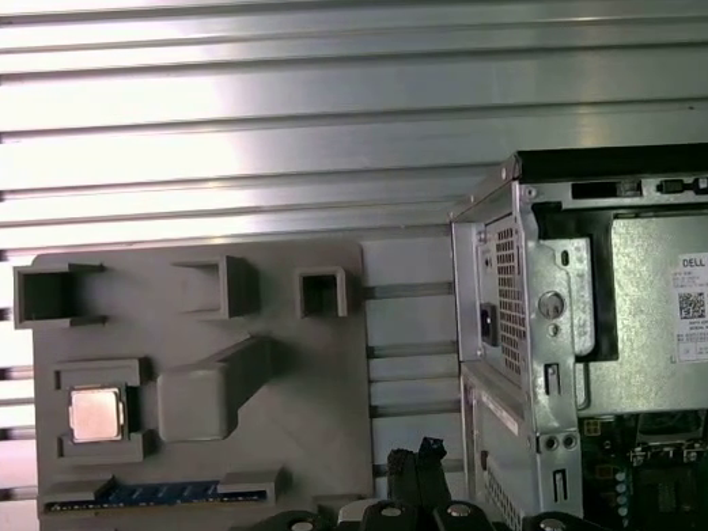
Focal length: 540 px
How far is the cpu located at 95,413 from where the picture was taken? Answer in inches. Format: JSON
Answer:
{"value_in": 13.7}
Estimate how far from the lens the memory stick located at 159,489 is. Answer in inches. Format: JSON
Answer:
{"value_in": 13.8}
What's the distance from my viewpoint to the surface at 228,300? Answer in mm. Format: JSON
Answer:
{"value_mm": 324}
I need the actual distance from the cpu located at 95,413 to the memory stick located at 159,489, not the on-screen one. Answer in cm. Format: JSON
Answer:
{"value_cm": 6.3}
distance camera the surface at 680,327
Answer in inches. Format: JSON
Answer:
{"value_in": 8.0}
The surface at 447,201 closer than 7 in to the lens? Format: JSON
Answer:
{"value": false}
